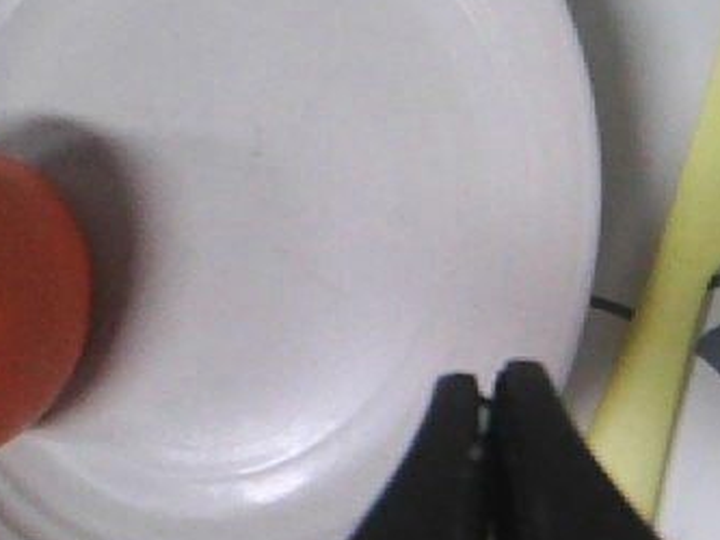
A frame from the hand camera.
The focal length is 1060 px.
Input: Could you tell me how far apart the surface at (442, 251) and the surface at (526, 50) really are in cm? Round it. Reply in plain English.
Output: It's about 5 centimeters.
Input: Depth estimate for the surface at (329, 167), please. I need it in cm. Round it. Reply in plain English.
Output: It's 25 centimeters away.
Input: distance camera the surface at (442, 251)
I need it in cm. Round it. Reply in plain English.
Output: It's roughly 24 centimeters from the lens.
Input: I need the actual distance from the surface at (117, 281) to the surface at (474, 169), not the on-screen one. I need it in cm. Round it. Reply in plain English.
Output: It comes to 9 centimeters.
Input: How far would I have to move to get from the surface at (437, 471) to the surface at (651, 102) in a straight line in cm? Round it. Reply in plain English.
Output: Close to 15 centimeters.
